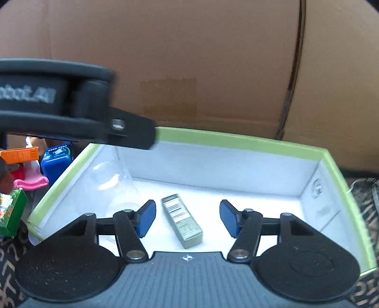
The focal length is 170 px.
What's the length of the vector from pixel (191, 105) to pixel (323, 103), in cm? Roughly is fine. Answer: approximately 20 cm
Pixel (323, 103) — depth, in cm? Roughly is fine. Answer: approximately 19 cm
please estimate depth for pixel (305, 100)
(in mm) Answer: approximately 195 mm
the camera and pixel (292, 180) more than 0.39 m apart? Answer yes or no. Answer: no
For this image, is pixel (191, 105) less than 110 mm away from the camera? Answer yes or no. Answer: no
